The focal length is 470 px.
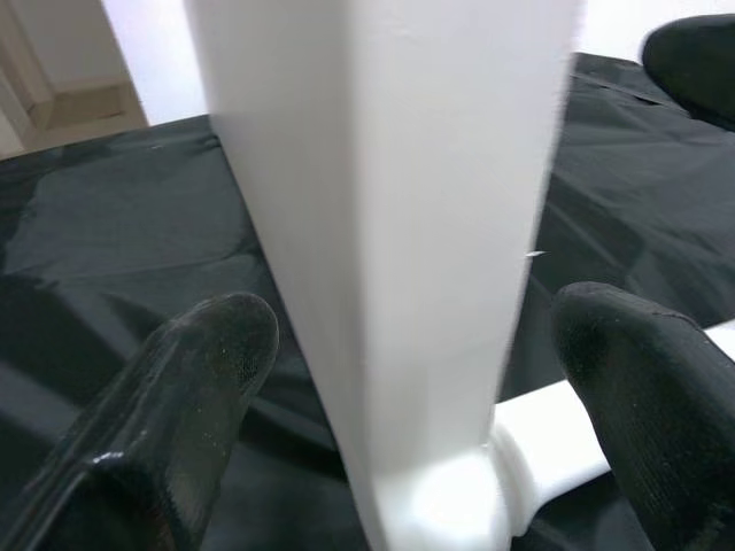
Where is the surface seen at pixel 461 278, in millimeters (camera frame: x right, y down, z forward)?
(20, 0, 103)

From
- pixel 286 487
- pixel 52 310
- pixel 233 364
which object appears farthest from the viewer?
pixel 52 310

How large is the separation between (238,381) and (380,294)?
0.034 m

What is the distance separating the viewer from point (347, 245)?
0.102 metres

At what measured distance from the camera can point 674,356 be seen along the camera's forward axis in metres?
0.068

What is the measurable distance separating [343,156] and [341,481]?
5.99 inches

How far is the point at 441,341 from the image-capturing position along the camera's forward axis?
112 millimetres

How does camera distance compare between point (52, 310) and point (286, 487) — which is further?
point (52, 310)

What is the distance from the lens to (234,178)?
1.343 feet

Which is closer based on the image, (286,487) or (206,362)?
(206,362)

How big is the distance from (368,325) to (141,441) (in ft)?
0.187

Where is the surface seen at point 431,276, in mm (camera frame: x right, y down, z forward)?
(13, 0, 101)

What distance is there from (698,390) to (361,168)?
0.062m

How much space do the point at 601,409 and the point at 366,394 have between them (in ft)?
0.183

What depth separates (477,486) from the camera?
143 millimetres

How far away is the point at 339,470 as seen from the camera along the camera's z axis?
202 mm

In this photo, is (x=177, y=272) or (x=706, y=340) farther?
(x=177, y=272)

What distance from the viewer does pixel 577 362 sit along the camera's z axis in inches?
3.66

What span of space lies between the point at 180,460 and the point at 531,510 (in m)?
0.130

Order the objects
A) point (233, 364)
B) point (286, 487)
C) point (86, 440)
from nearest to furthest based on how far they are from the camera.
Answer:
point (86, 440), point (233, 364), point (286, 487)

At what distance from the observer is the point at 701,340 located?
70 millimetres

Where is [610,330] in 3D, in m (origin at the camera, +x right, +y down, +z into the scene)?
(0.041, 0.009, 0.081)

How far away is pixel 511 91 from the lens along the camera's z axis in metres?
0.080
